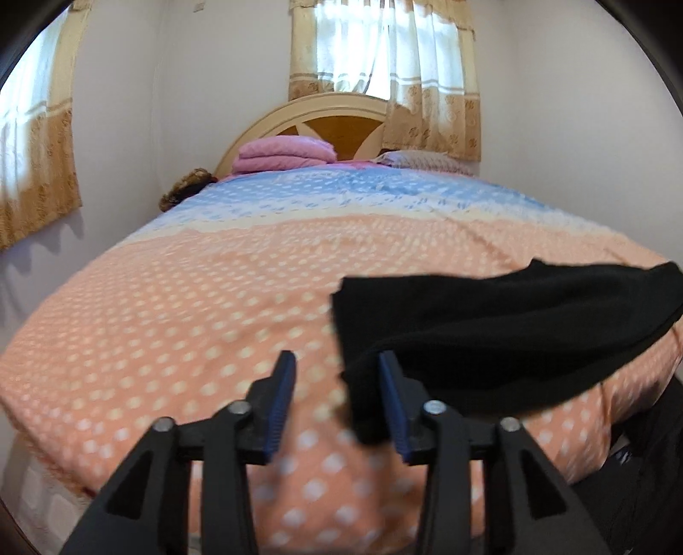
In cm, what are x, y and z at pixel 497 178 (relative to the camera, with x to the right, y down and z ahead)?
(144.2, -101.3, 182.7)

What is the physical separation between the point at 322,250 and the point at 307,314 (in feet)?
0.463

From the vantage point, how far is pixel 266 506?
95mm

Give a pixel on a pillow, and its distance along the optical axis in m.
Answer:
[427, 160], 1.492 m

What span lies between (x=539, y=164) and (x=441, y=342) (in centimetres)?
238.7

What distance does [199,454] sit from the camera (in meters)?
0.062

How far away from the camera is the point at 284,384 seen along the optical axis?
0.320 feet

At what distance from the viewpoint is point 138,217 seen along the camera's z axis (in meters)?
1.404

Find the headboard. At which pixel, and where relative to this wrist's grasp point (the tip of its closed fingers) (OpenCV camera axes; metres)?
(341,124), offset (0.055, -1.226, 1.451)

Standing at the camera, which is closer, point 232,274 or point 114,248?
point 232,274

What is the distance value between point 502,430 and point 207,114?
2227 mm

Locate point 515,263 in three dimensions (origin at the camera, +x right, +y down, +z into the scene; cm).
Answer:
(24.7, -4.1, 29.5)

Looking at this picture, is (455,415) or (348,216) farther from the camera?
(348,216)

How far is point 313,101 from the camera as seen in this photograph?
4.885 feet

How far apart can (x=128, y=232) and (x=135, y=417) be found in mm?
1767

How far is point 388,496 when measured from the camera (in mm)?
98

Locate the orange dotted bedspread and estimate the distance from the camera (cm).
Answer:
(192, 308), 22.7 cm

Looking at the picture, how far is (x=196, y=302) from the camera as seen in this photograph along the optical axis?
23.5cm

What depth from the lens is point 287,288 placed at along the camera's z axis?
25.3cm

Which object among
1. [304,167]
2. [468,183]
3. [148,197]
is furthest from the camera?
[148,197]
